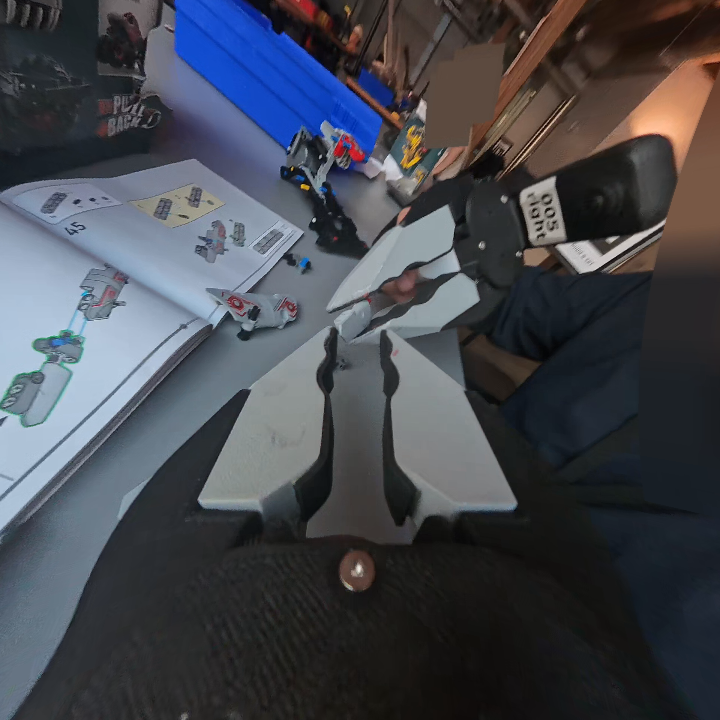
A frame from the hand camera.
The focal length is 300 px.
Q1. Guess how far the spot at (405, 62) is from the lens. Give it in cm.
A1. approximately 412.2 cm

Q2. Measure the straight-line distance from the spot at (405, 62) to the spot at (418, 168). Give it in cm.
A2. approximately 486.5 cm

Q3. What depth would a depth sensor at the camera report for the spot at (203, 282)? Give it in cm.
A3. approximately 20.3 cm

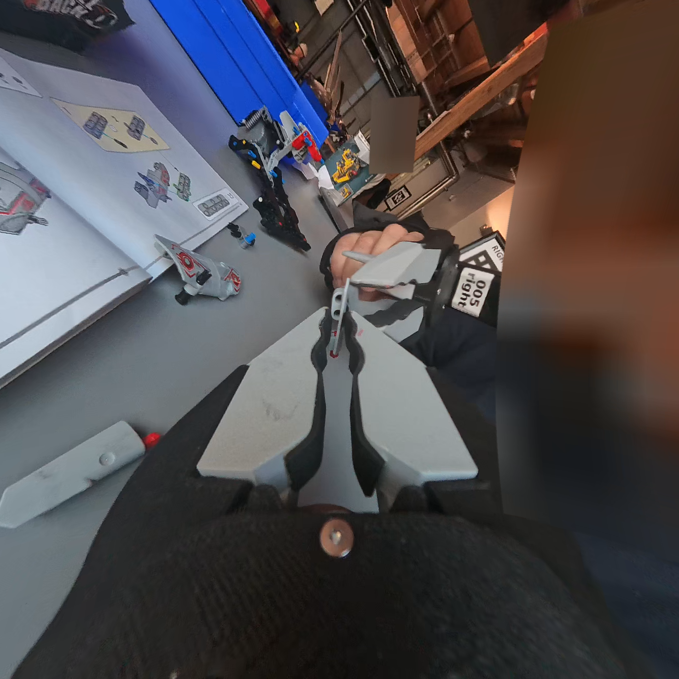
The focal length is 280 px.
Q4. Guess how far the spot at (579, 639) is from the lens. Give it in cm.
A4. approximately 4.0 cm

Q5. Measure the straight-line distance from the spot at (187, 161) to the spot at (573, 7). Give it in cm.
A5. approximately 438.8 cm

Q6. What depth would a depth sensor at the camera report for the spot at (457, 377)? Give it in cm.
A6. approximately 42.3 cm

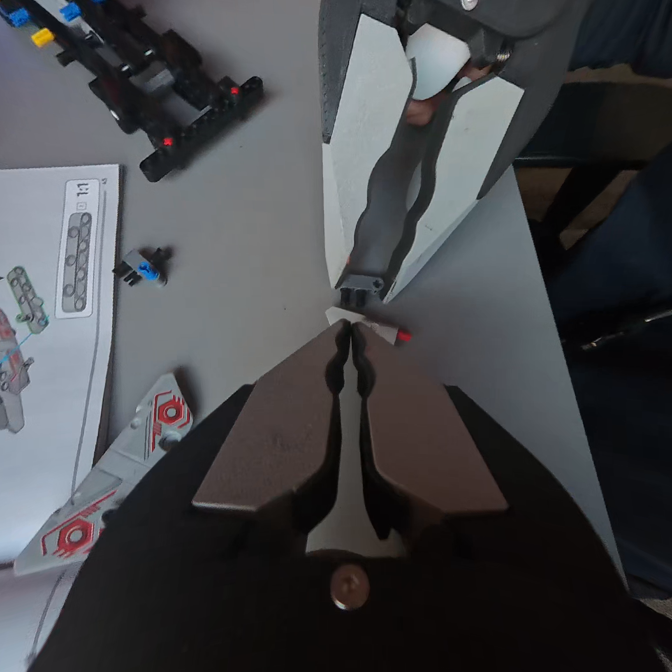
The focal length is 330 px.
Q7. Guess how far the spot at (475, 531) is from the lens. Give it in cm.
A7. approximately 5.8 cm

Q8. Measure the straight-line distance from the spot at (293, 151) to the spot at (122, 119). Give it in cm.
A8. approximately 9.2 cm

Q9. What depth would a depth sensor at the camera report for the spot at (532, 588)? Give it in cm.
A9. approximately 4.8 cm

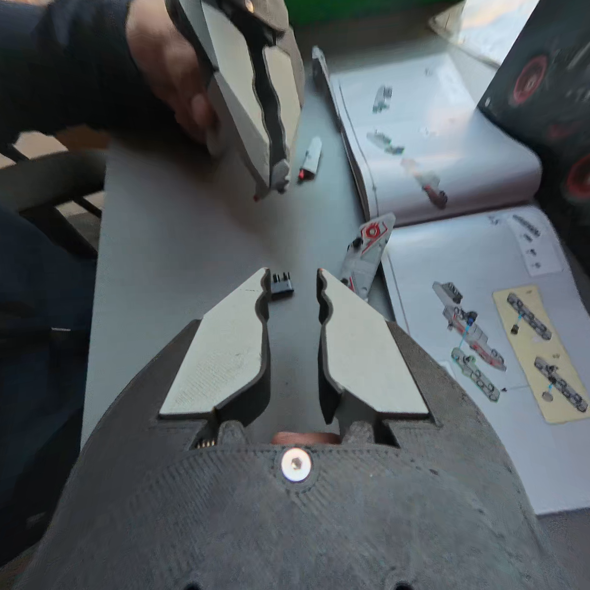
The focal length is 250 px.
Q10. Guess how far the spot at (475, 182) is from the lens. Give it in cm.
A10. approximately 18.5 cm

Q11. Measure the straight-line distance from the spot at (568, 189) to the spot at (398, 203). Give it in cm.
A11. approximately 11.5 cm

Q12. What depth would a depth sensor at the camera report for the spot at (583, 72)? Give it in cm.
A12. approximately 15.1 cm

